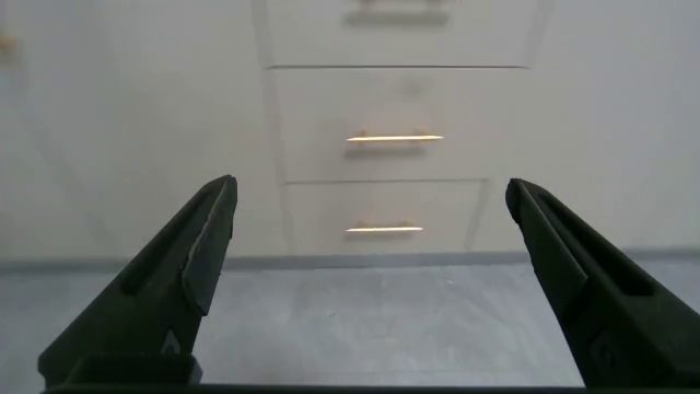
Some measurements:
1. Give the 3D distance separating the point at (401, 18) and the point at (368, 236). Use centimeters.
46.4 centimeters
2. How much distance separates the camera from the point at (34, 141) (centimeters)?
61.4 centimeters
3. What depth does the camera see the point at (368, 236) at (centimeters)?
81.6 centimeters
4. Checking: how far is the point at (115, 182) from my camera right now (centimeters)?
67.8 centimeters
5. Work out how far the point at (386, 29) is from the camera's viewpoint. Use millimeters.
520 millimeters
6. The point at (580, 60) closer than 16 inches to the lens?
no
